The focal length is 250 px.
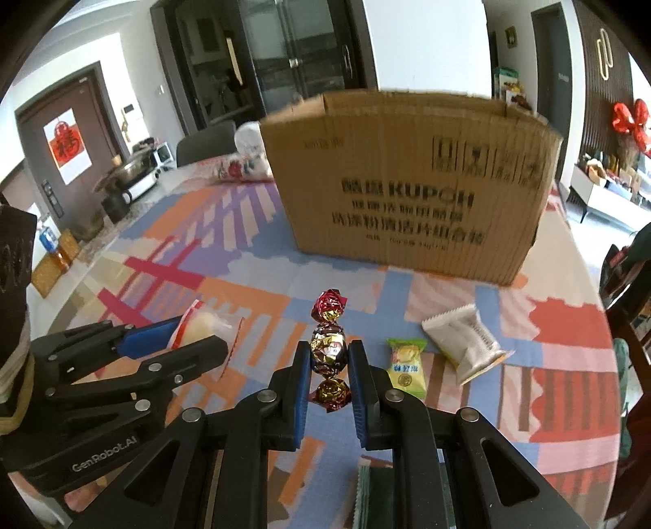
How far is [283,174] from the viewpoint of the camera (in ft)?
0.664

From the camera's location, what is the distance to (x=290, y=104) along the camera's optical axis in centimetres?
131.0

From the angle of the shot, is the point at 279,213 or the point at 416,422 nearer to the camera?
the point at 416,422

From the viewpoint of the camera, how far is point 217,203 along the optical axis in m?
0.433

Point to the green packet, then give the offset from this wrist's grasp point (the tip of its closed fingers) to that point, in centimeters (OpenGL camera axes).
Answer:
(407, 366), offset (5.2, -2.2, -2.9)

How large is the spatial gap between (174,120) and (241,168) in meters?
1.837

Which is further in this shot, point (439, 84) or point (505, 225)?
point (439, 84)

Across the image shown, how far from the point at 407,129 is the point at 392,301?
0.140 m

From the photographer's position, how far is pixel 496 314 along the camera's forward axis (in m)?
0.181

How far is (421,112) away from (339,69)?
1.430 m

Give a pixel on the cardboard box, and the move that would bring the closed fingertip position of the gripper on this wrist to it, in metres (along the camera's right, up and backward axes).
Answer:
(411, 183), offset (0.058, 0.106, -0.035)

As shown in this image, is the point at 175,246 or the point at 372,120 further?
the point at 175,246

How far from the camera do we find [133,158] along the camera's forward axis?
628 mm

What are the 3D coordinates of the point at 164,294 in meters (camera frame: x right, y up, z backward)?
(-0.216, -0.018, -0.277)

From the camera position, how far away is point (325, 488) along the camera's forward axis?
0.389 feet

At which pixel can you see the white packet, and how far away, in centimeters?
[464, 342], 14.9 centimeters

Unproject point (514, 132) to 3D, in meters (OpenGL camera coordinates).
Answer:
(0.114, 0.090, -0.102)

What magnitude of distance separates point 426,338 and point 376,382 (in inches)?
4.46

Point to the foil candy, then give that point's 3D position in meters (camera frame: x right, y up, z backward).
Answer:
(328, 350), at (0.000, -0.032, -0.110)

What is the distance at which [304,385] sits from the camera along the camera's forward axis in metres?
0.085

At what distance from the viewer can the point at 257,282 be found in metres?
0.260
